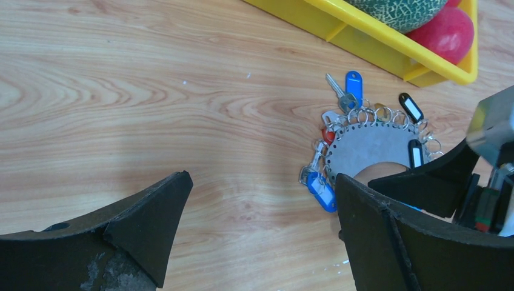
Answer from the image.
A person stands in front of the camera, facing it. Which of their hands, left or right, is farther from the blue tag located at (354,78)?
right
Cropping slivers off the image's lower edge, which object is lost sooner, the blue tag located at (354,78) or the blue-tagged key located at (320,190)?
the blue-tagged key
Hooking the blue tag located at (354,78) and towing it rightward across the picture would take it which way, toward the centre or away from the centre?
away from the centre
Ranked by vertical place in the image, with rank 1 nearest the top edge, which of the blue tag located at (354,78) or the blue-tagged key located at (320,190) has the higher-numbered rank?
the blue-tagged key
